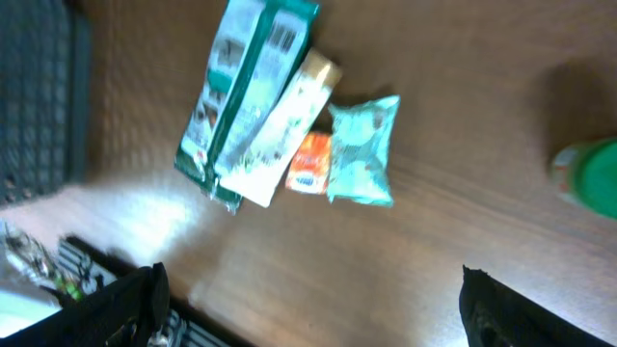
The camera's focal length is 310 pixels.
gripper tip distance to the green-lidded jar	27.7 cm
